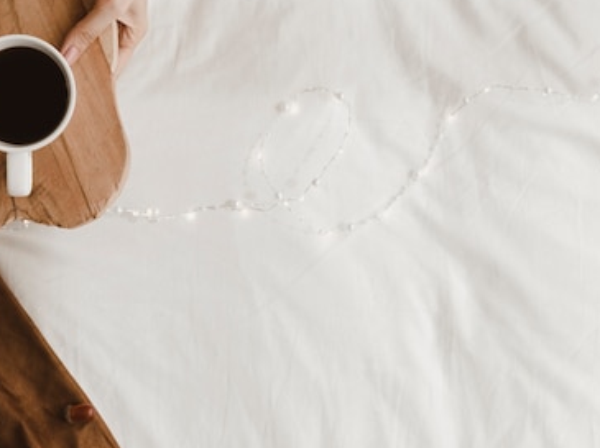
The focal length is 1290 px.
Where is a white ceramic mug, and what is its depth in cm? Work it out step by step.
Position in the image: (17, 100)
Opposite edges: (15, 35), (18, 196)
Span in the image = sqrt((18 - 15)^2 + (196 - 35)^2) = 161 px
Real span ≈ 11.8 cm
Distance = focal length * real span / span in the image = 1290 * 11.8 / 161 = 94.5 cm
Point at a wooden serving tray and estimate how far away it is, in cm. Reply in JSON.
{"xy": [61, 169], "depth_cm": 98.7}
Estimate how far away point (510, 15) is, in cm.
112.9
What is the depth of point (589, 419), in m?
1.065
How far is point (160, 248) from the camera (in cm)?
110.7
